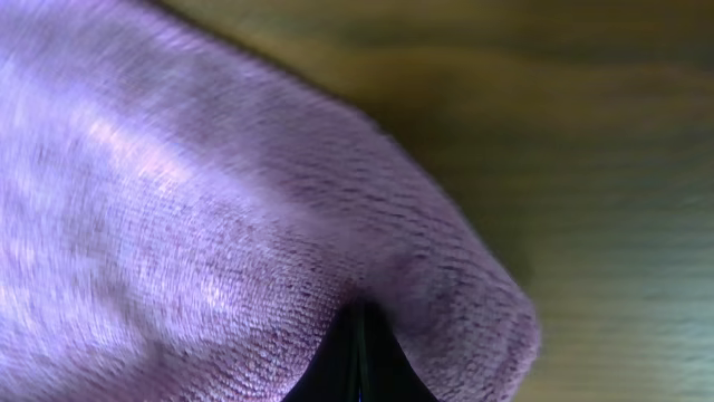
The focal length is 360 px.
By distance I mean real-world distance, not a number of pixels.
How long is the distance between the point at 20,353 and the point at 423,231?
11.9 cm

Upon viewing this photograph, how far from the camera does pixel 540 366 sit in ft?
0.323

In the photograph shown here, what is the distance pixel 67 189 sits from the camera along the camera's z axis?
0.300 ft

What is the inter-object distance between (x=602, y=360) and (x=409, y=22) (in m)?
0.101

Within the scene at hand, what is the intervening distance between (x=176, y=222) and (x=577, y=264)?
102 mm

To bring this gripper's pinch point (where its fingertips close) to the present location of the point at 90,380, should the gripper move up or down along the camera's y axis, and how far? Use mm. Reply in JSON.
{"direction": "down", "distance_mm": 18}

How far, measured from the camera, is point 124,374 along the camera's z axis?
0.339 feet

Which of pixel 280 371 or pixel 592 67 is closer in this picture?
pixel 592 67

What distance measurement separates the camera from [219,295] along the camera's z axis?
95 mm

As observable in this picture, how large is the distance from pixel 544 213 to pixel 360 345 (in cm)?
5.5

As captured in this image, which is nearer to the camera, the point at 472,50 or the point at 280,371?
the point at 472,50

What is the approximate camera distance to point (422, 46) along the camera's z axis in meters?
0.080

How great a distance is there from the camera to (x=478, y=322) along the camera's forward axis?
3.58 inches

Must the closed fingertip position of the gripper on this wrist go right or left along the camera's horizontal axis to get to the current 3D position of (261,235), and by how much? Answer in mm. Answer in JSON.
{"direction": "left", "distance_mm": 23}

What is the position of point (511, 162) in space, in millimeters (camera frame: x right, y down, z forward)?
(37, -9, 85)

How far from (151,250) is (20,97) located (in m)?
0.047

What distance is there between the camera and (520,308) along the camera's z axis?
0.092m

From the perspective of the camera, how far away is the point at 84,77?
0.085 m

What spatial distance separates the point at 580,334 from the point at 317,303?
71 mm

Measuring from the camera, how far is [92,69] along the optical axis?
0.084m

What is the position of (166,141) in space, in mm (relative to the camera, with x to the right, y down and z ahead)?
(-45, -14, 87)

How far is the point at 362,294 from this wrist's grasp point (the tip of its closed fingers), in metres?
0.011

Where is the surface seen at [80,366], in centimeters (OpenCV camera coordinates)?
(-7.8, 4.8, 10.3)

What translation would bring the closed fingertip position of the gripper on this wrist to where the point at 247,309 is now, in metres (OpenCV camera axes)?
(-0.028, -0.006, 0.001)
